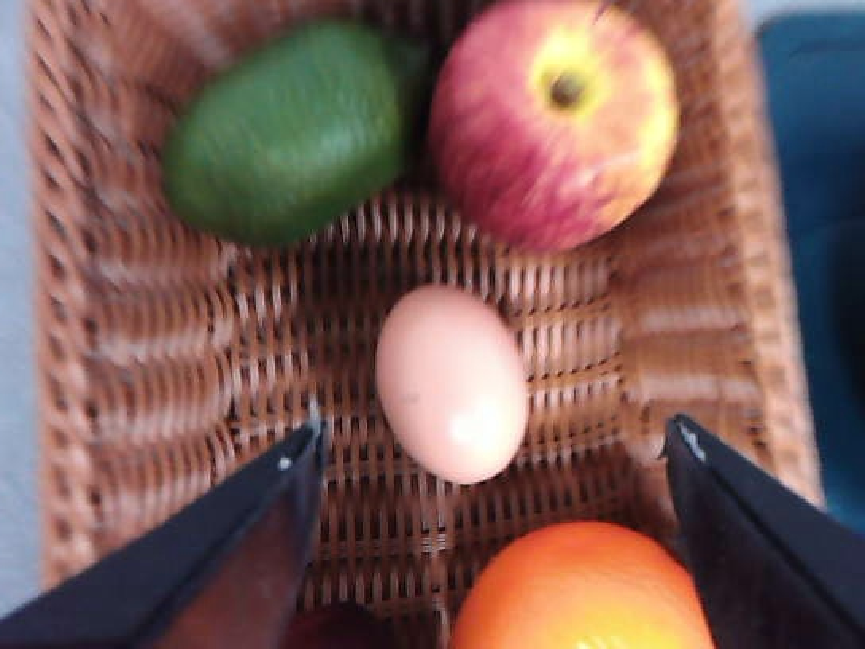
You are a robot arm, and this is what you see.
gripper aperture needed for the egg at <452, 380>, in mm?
43
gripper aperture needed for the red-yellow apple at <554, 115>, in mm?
68
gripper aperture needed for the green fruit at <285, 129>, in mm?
50
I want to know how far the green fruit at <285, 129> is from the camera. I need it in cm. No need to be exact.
19
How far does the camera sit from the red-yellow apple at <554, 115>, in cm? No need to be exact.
19
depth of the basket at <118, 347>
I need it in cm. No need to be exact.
19
